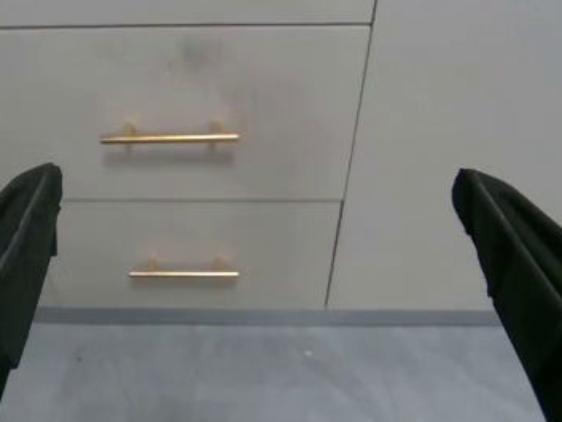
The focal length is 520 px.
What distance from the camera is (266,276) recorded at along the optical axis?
0.813m

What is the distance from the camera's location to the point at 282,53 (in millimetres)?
557

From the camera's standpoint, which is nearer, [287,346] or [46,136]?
[46,136]

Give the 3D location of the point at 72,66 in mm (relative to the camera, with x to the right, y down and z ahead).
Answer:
(-225, -156, 537)

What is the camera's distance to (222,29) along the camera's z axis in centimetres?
53.0

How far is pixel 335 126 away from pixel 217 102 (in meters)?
0.143

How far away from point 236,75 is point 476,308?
0.591 meters

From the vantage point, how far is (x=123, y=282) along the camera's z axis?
2.616 feet

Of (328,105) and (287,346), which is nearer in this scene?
(328,105)

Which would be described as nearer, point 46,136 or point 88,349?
point 46,136

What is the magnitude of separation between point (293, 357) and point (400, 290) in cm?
20.1

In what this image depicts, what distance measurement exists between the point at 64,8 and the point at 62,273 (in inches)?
16.55

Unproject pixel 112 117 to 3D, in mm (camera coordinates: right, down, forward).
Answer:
(-196, -109, 587)

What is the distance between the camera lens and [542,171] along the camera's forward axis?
70.2 cm

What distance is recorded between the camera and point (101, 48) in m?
0.528

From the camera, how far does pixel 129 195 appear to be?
0.671 meters

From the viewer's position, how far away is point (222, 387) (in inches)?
31.28

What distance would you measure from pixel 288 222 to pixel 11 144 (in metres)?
0.373

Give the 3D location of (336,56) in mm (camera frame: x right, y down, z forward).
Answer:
(58, -165, 565)

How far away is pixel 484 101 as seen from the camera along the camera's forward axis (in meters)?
0.622

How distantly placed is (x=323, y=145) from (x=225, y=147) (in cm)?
12.0
